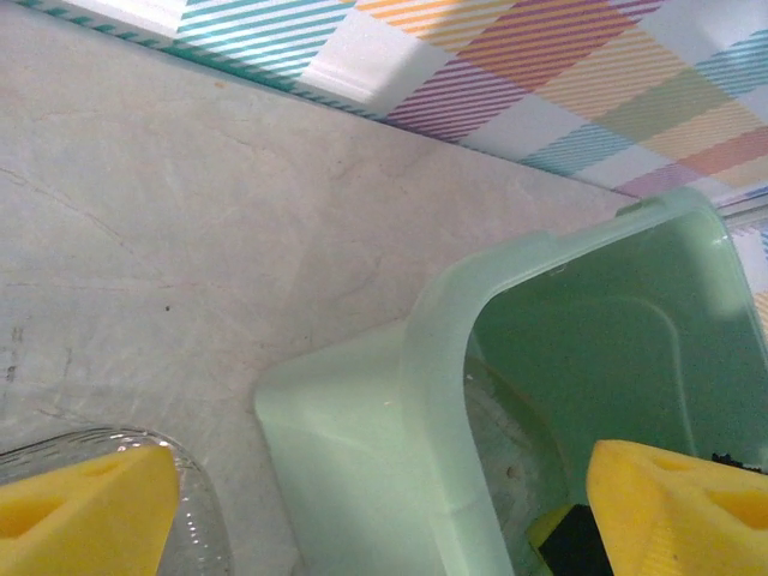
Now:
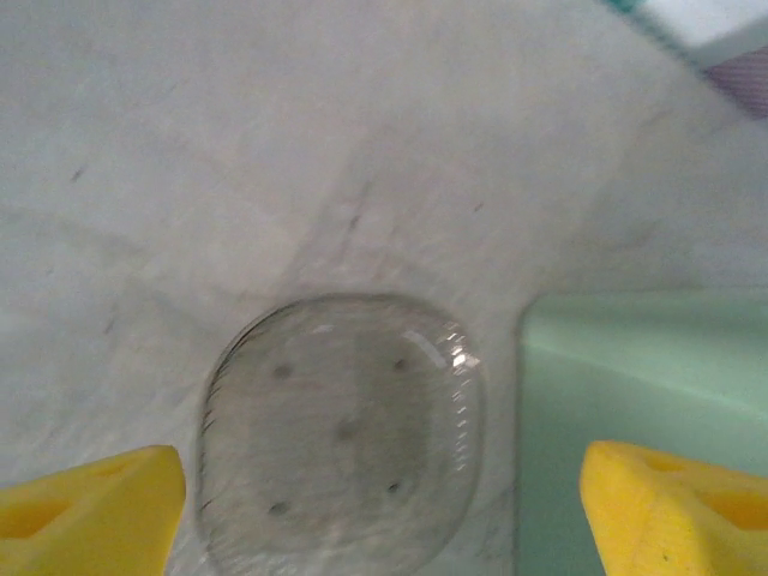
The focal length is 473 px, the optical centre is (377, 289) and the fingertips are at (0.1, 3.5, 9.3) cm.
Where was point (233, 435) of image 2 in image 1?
out of view
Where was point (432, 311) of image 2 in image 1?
[140, 426]
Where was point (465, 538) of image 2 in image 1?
out of view
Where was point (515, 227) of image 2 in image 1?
[218, 313]
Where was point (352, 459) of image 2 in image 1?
out of view
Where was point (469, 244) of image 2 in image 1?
[168, 345]
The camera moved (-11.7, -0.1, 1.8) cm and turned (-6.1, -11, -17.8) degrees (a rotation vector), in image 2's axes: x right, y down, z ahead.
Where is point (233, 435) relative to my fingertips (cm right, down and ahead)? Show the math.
Same point in image 1: out of view, so can't triangulate
Depth by eye: about 21.2 cm
Right of the camera = (x - centre x) * depth / focal length = (233 - 377) * 21.2 / 473 = -6.5 cm
Down from the camera = (y - centre y) * depth / focal length = (435 - 289) * 21.2 / 473 = 6.5 cm
Offset = (right, down, depth) - fingertips = (-6.5, 6.5, 21.2) - (0.1, 3.5, 9.3) = (-6.6, 3.0, 11.9) cm
If I closed now, would that point be between the fingertips? no
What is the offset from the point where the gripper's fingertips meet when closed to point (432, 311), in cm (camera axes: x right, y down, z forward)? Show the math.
Same point in image 1: (140, 426)
Lens distortion: small
With the camera's turn undone = (140, 426) rotated by (6.1, 11, 17.8) degrees = (227, 307)
Disparity in x = 227 - 432 = -205 px
Pixels from centre = 227 - 377 = -150 px
Depth = (focal length * move right - pixels from centre * move ahead) / disparity = (473 * (-11.7) - (-150) * 1.8) / (-205) = (-5534.1 - (-270)) / (-205) = -5264.1 / (-205) = 25.7 cm
Right of the camera = (x - centre x) * depth / focal length = (432 - 377) * 25.7 / 473 = 3.0 cm
Down from the camera = (y - centre y) * depth / focal length = (311 - 289) * 25.7 / 473 = 1.2 cm
Offset = (right, down, depth) - fingertips = (3.0, 1.2, 25.7) - (0.1, 3.5, 9.3) = (2.9, -2.3, 16.4) cm
If I closed now, would that point be between the fingertips? no
